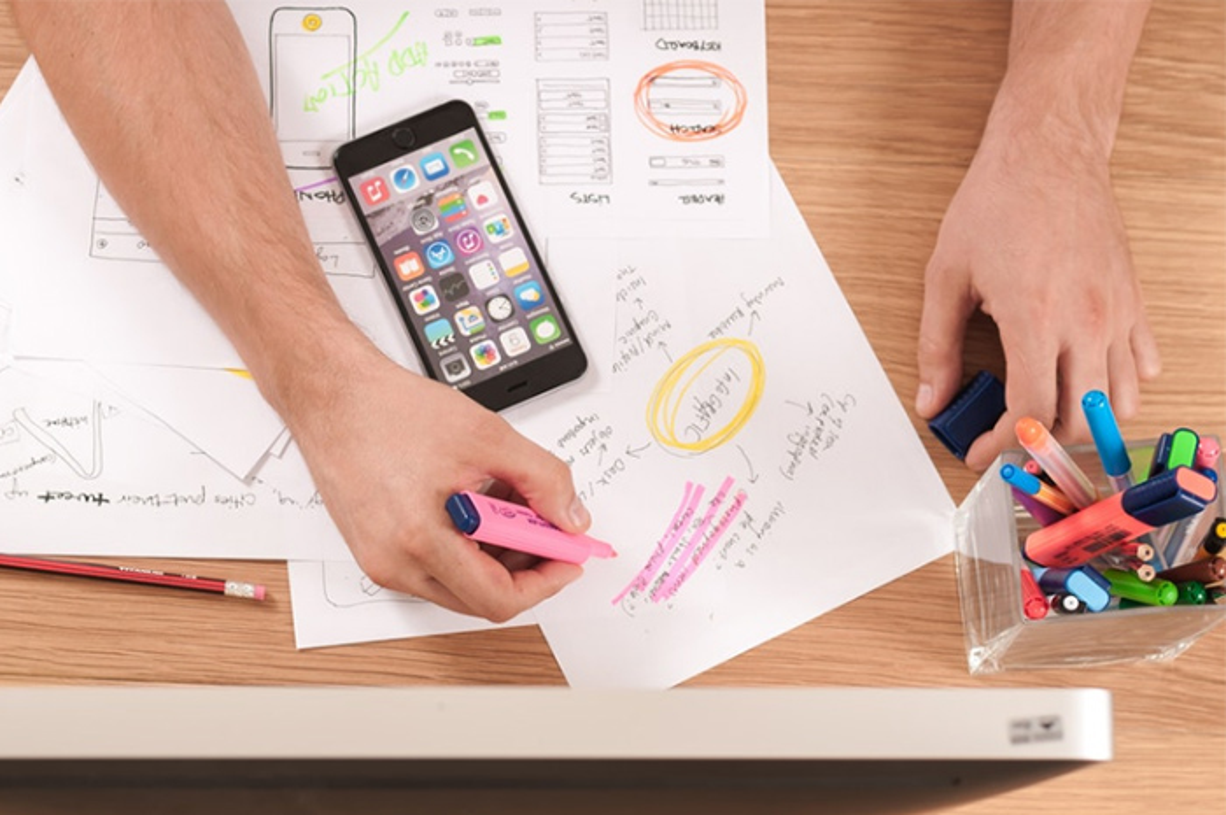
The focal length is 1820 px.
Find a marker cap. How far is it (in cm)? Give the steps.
Location: (1169, 496)
Edges: (1123, 509), (1216, 484)
Apparent size = sqrt((1216 - 1123)^2 + (509 - 484)^2) = 96 px
True size: about 3.8 cm
Depth = focal length * true size / apparent size = 1820 * 3.8 / 96 = 72.0 cm
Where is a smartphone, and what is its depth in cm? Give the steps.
Location: (459, 256)
Edges: (389, 127), (529, 396)
Apparent size = sqrt((529 - 389)^2 + (396 - 127)^2) = 303 px
True size: about 14.6 cm
Depth = focal length * true size / apparent size = 1820 * 14.6 / 303 = 87.7 cm
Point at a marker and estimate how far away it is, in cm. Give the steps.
Location: (1121, 517)
Edges: (1027, 556), (1211, 481)
Apparent size = sqrt((1211 - 1027)^2 + (556 - 481)^2) = 199 px
True size: about 8.1 cm
Depth = focal length * true size / apparent size = 1820 * 8.1 / 199 = 74.1 cm
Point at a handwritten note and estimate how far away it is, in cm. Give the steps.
Location: (734, 460)
Edges: (678, 680), (776, 176)
Apparent size = sqrt((776 - 678)^2 + (680 - 176)^2) = 513 px
True size: about 24.4 cm
Depth = focal length * true size / apparent size = 1820 * 24.4 / 513 = 86.6 cm
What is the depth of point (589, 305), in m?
0.88
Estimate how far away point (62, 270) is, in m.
0.87
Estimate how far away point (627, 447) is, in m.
0.86
